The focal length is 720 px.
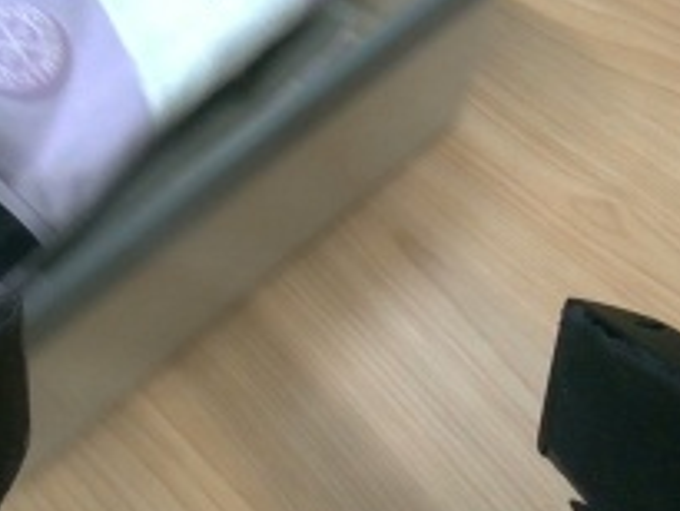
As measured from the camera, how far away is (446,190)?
27.6 cm

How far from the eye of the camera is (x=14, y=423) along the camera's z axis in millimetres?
82

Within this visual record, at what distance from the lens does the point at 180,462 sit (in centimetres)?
22.2

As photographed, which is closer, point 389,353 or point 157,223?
point 157,223

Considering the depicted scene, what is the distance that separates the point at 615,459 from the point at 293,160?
132 millimetres

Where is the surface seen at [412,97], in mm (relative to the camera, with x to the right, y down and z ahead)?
(21, -49, 236)

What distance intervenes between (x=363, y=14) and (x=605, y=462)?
0.257 m

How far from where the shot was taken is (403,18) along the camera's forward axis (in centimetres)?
19.6

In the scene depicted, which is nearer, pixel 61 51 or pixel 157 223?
pixel 157 223

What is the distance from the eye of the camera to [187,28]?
218mm

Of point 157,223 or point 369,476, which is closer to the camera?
point 157,223

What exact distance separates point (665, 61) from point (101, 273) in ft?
0.794

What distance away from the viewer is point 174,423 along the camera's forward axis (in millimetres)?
228

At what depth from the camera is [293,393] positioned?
23.5cm

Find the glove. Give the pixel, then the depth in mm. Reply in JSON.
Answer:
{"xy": [61, 61], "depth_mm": 212}

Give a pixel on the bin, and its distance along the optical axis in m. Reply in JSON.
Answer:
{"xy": [260, 160], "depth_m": 0.185}

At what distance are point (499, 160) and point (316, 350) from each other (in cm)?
10.1

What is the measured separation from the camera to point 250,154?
0.587 feet

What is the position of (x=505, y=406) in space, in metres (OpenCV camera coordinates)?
(0.051, 0.047, 0.234)
